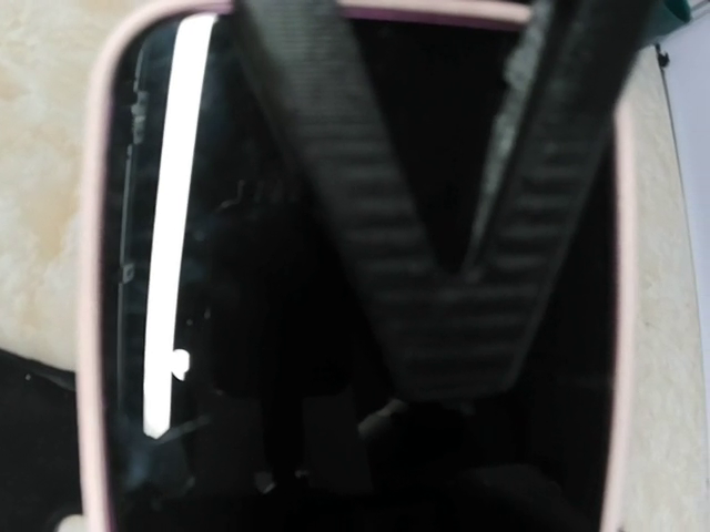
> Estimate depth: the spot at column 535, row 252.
About 6.6 centimetres from the camera.
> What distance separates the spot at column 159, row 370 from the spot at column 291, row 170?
3.0 centimetres or so.
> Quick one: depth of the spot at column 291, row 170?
I'd say 7.0 centimetres.
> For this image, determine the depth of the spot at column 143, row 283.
I'd say 6.8 centimetres.
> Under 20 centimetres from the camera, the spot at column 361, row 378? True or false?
true
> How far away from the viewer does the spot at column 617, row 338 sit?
That's 7.6 centimetres.
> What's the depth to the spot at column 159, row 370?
6.8 centimetres from the camera.
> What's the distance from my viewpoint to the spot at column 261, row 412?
7.0 centimetres from the camera.
